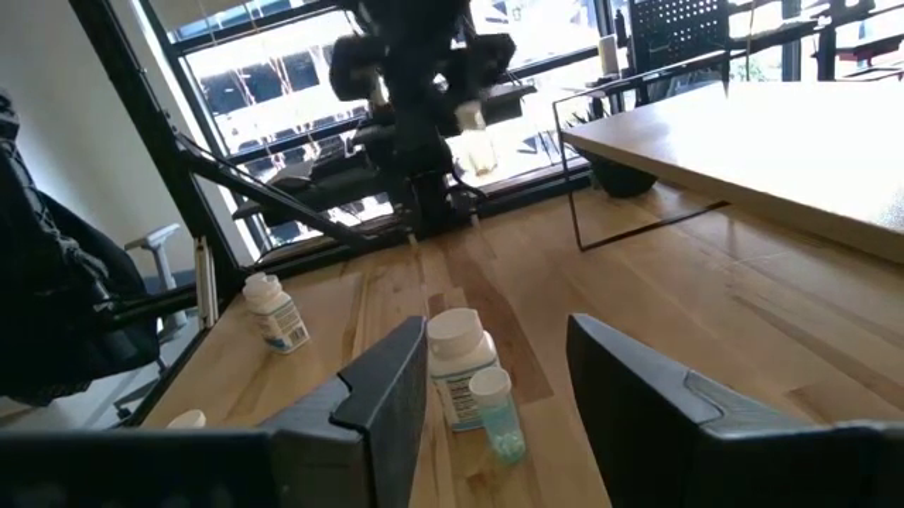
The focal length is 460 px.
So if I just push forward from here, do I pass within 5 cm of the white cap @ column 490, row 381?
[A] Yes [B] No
B
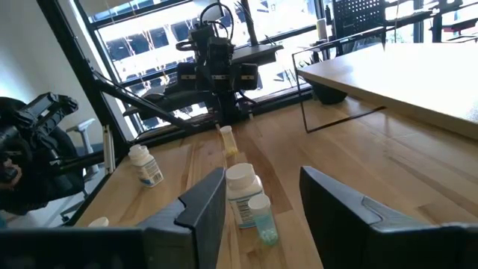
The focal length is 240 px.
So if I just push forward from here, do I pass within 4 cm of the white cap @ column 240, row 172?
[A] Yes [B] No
B
